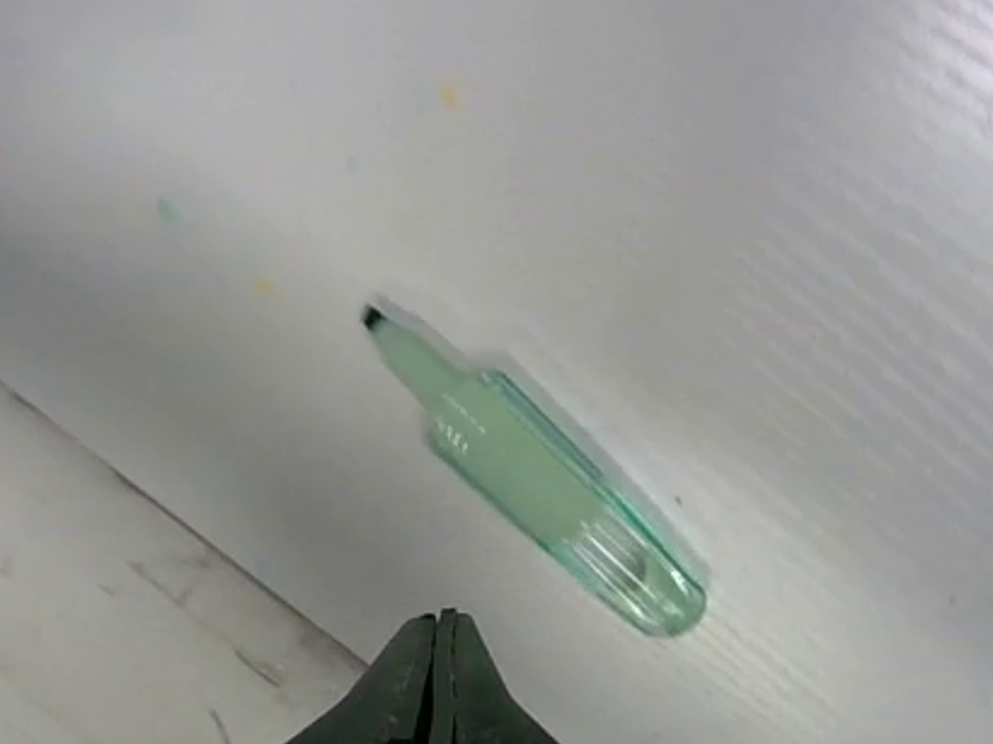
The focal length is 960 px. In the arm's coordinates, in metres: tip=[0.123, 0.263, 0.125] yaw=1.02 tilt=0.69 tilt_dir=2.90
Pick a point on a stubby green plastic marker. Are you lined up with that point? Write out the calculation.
Stubby green plastic marker: pixel (546, 478)
Where the gripper would land if lowered vertically: (553, 498)
Error right in the image ≈ -0.001 m
Error up in the image ≈ 0.005 m
Image right, in the arm's axes = (cos(yaw), sin(yaw)) = (cos(1.02), sin(1.02)) = (0.523, 0.852)
Image up, in the arm's axes = (-sin(yaw), cos(yaw)) = (-0.852, 0.523)
Move = error right · image right + error up · image up = -0.001 · (0.523, 0.852) + 0.005 · (-0.852, 0.523) = (-0.005, 0.002) m
New position = tip + move = (0.123, 0.263) + (-0.005, 0.002) = (0.118, 0.265) m
Distance to move = √((-0.005)² + 0.002²) = 0.005 m
Lined up (within 0.02 m)? 0.005 < 0.02, so yes
